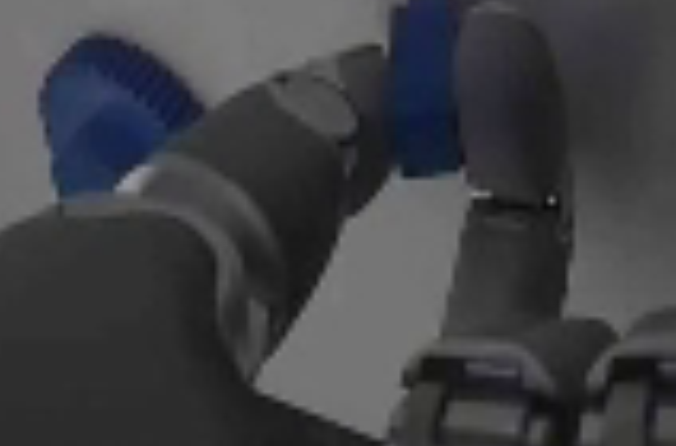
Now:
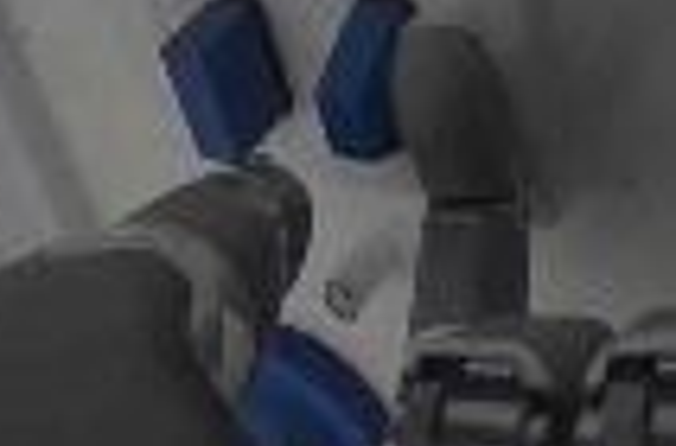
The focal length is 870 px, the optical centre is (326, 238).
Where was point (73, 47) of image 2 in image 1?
out of view
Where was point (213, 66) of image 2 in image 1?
out of view
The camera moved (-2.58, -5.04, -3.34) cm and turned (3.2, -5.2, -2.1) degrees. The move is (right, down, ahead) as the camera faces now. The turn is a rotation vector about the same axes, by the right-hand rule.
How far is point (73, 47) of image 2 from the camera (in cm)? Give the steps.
Same point in image 1: out of view, so can't triangulate
Depth by eye: about 23.7 cm
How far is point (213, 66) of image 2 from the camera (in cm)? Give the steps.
Same point in image 1: out of view, so can't triangulate
Depth by eye: about 15.7 cm
